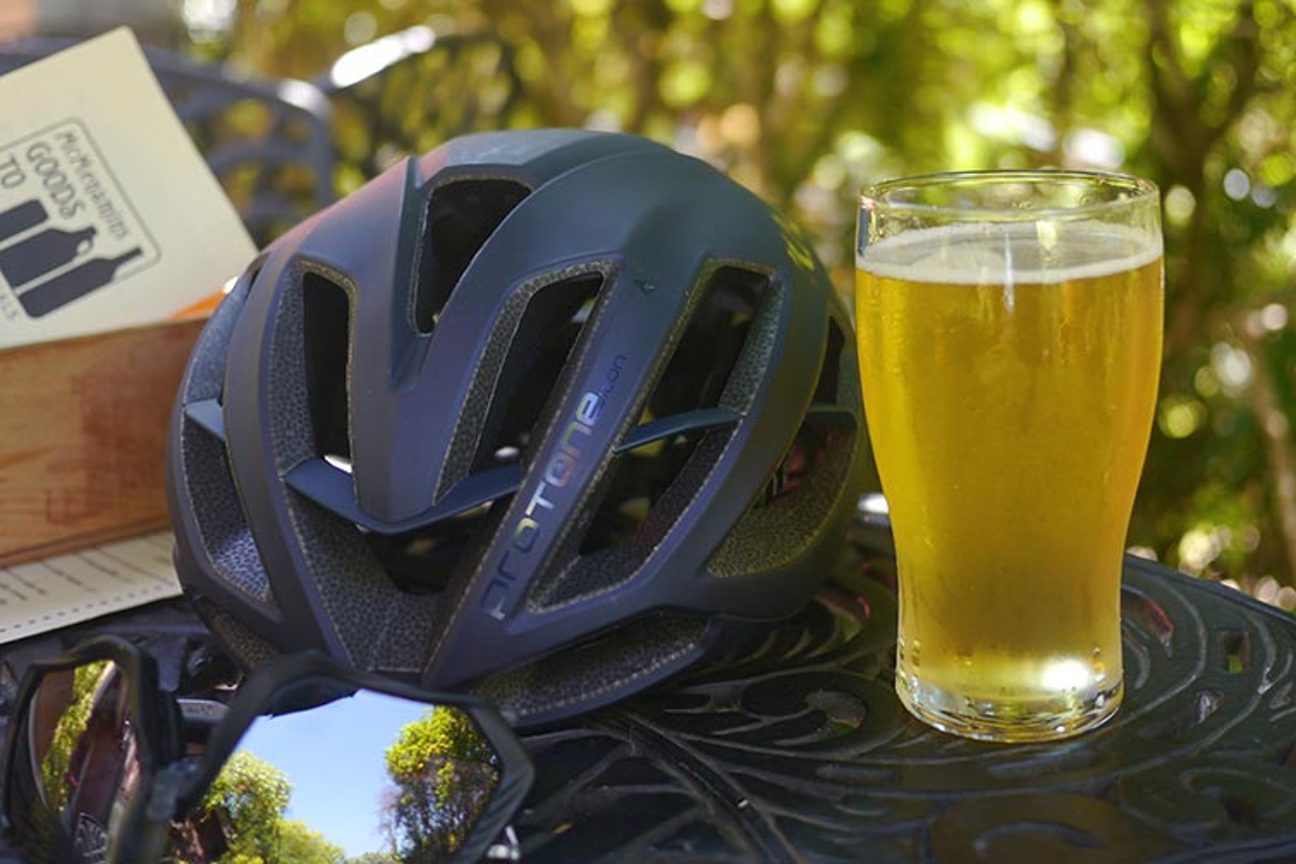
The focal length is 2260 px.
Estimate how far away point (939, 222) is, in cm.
60.4
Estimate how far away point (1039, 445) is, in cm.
60.7
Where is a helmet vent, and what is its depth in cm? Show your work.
Location: (666, 461)
Edges: (566, 602), (751, 272)
Span in the image = sqrt((751 - 566)**2 + (602 - 272)**2) = 378 px
True span ~ 12.5 cm
Depth = focal length * true span / span in the image = 2260 * 12.5 / 378 = 74.7 cm
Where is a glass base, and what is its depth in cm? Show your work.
Location: (1008, 711)
Edges: (904, 706), (1114, 713)
Span in the image = sqrt((1114 - 904)**2 + (713 - 706)**2) = 210 px
True span ~ 5.9 cm
Depth = focal length * true span / span in the image = 2260 * 5.9 / 210 = 63.5 cm
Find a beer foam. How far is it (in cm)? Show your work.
Location: (1009, 251)
Edges: (855, 261), (1161, 248)
Span in the image = sqrt((1161 - 855)**2 + (261 - 248)**2) = 306 px
True span ~ 8.1 cm
Depth = focal length * true span / span in the image = 2260 * 8.1 / 306 = 59.8 cm
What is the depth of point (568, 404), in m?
0.65
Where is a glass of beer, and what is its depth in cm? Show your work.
Location: (1011, 433)
Edges: (1011, 176), (1011, 737)
Span in the image = 737 - 176 = 561 px
True span ~ 15.4 cm
Depth = focal length * true span / span in the image = 2260 * 15.4 / 561 = 62.0 cm
